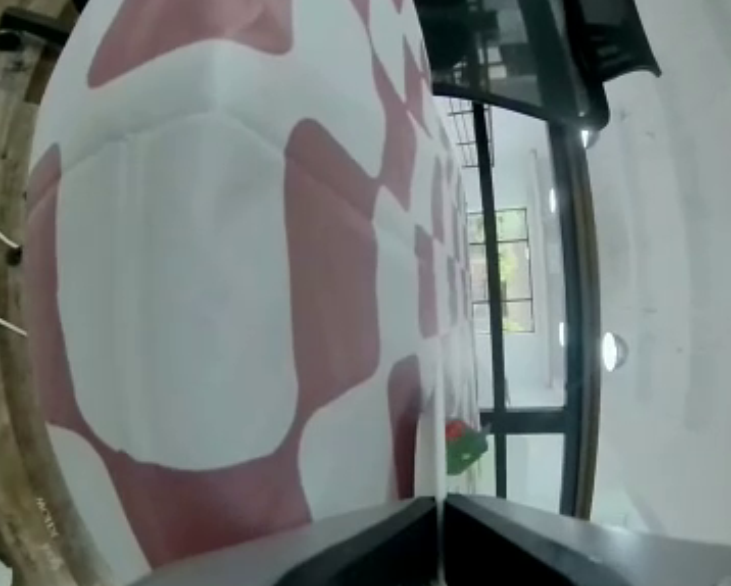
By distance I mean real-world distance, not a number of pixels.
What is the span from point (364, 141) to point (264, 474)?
14.3cm

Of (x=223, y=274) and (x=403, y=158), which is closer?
(x=223, y=274)

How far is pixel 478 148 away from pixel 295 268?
0.826m

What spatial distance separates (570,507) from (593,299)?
57.2 centimetres

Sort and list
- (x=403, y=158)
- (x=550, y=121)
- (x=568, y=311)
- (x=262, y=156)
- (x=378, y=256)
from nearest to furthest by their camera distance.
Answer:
1. (x=262, y=156)
2. (x=378, y=256)
3. (x=403, y=158)
4. (x=550, y=121)
5. (x=568, y=311)

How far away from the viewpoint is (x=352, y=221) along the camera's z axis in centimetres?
12.9

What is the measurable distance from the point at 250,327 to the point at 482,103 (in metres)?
0.670

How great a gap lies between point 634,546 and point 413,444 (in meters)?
0.147

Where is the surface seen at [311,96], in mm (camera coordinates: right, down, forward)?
(-20, -68, 103)

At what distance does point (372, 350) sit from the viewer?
5.41 inches

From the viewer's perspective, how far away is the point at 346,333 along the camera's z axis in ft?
0.380

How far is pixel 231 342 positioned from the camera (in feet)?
0.223

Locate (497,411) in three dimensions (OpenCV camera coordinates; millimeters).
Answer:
(335, 301, 701)

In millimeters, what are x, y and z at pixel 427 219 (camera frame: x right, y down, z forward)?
(54, -67, 274)

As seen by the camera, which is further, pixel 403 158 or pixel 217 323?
pixel 403 158

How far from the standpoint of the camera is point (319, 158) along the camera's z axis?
107 millimetres

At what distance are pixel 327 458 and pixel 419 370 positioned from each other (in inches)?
5.05

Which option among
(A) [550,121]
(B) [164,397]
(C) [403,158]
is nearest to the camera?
(B) [164,397]

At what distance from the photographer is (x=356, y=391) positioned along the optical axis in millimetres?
118

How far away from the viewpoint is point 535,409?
668mm

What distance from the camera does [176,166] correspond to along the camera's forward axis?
0.200 ft

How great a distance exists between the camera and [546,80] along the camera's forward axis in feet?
1.727

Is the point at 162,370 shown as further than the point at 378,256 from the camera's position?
No
